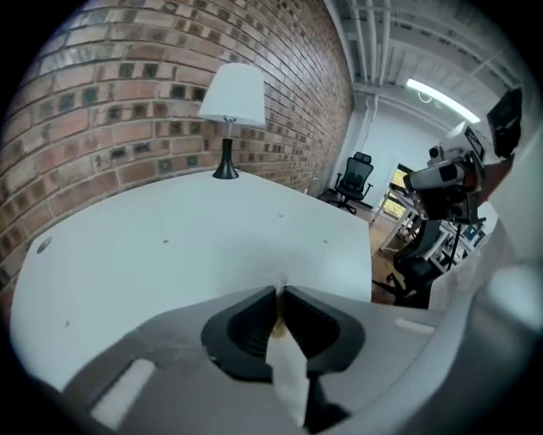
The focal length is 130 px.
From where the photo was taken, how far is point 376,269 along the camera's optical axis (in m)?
1.234

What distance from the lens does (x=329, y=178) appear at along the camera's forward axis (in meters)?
2.755

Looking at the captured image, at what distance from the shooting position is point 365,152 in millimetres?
2316

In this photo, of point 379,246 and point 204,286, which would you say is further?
point 379,246

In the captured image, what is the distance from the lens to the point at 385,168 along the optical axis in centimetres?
219.9

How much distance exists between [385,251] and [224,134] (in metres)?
2.316

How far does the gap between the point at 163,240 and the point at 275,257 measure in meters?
0.175

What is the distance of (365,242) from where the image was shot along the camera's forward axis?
251 mm

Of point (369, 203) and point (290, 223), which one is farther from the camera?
point (369, 203)

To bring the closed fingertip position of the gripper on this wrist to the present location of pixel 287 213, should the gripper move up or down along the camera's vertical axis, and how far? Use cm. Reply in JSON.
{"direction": "up", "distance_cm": 7.3}

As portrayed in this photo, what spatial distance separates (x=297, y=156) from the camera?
1056 millimetres

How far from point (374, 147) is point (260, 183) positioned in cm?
317.9

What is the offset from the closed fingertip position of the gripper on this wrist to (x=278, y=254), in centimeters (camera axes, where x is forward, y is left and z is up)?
(7.6, 0.3, 0.6)

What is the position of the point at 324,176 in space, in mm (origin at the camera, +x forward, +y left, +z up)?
(2230, -923, 860)

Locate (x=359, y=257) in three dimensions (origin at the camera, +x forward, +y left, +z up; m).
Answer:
(0.207, -0.155, -0.065)

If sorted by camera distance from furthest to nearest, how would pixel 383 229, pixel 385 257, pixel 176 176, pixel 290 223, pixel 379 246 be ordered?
pixel 383 229 > pixel 379 246 > pixel 385 257 > pixel 176 176 > pixel 290 223

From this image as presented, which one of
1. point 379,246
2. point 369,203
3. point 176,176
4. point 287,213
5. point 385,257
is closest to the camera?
point 287,213

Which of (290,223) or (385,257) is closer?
(290,223)

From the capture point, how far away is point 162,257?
0.452ft

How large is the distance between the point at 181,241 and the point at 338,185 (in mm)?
2603

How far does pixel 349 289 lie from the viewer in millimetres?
152

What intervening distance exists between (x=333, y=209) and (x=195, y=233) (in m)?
0.357

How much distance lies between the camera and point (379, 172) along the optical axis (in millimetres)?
2307

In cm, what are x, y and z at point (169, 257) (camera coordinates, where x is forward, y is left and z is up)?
(14.1, 14.3, -4.7)

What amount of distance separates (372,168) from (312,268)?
8.672ft

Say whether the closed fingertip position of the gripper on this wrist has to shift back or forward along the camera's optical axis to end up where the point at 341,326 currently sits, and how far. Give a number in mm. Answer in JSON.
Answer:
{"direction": "back", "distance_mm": 63}

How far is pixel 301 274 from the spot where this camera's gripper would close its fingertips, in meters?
0.062
